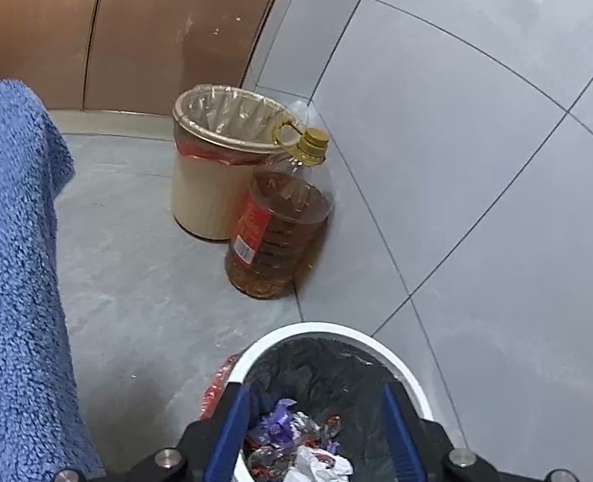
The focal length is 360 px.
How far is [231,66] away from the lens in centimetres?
90.2

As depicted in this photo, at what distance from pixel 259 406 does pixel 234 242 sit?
36.5 centimetres

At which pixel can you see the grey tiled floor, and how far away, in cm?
[138, 294], 64.2 cm

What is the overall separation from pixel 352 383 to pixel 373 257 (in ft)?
0.63

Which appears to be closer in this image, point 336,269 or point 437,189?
point 437,189

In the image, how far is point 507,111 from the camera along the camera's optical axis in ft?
1.03

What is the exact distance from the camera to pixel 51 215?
184 millimetres

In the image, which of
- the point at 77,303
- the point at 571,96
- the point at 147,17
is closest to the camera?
the point at 571,96

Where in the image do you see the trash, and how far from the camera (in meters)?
(306, 463), 0.365 meters

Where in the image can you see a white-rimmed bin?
(329, 431)

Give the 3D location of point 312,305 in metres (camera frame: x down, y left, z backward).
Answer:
(0.129, -0.033, -0.709)

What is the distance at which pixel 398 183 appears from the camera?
1.612ft

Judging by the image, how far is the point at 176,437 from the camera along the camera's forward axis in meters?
0.48

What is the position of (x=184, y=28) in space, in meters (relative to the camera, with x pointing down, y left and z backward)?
(-0.570, 0.296, -0.782)

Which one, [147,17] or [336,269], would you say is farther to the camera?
[147,17]

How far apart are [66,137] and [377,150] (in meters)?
0.92

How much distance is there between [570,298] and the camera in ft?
0.77

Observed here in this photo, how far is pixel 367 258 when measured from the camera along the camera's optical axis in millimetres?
544

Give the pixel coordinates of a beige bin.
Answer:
(210, 168)

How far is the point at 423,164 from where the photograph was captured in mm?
443

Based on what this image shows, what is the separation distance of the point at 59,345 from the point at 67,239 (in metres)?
0.69
